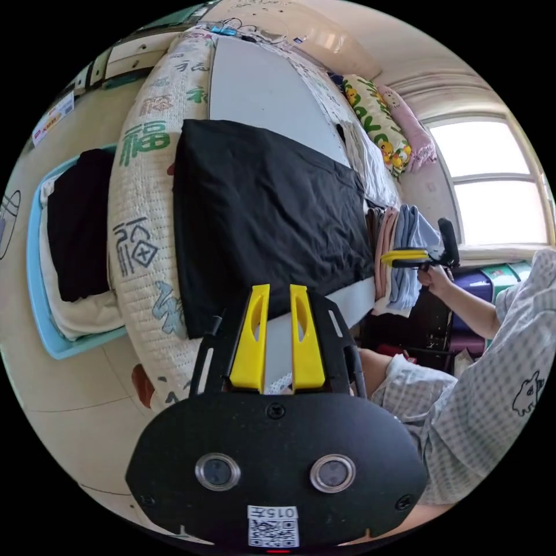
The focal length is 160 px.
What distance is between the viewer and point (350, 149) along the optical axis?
18.92 inches

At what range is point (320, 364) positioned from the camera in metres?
0.067

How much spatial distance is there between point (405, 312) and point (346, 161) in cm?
66.8

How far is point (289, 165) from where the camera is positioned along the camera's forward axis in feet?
0.913

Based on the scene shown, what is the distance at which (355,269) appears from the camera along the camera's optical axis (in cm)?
40.9

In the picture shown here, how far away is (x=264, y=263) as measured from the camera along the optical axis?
24.7cm

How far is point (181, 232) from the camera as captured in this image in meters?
0.184

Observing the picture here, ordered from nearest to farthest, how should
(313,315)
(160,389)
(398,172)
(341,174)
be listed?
(313,315) < (160,389) < (341,174) < (398,172)

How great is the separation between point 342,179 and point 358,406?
522 mm

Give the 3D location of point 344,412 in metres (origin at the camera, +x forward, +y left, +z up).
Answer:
(0.043, -0.023, -0.045)

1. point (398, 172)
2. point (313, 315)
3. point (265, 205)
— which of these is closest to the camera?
point (313, 315)

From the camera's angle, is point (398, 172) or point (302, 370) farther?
point (398, 172)

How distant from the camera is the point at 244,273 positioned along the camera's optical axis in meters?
0.226

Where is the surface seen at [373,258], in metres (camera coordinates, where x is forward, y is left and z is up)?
(0.510, -0.328, 0.088)

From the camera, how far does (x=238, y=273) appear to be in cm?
22.2

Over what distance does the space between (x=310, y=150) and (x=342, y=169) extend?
139mm

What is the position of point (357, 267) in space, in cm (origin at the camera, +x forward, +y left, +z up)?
(41.5, -21.4, 4.5)

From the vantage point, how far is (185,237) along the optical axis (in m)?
0.187

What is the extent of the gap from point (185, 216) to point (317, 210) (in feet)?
0.839

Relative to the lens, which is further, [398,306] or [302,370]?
[398,306]

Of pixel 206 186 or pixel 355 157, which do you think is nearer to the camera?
pixel 206 186

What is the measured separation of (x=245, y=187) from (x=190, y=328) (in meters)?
0.224

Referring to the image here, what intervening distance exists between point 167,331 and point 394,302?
64.1 cm
